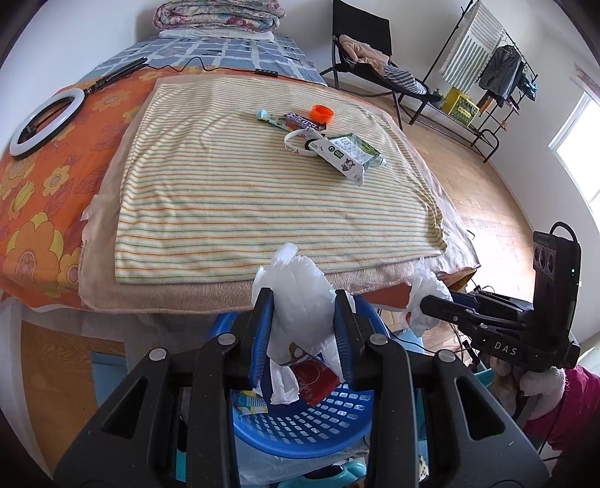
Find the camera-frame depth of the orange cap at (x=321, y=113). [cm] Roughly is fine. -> 41 centimeters.
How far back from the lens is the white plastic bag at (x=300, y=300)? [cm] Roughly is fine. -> 11 centimeters.
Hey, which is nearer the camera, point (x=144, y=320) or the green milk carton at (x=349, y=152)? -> The green milk carton at (x=349, y=152).
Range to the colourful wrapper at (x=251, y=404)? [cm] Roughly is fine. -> 26 centimeters.
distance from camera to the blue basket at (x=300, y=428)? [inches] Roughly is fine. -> 11 inches.
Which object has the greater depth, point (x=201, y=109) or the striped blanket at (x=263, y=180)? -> Point (x=201, y=109).
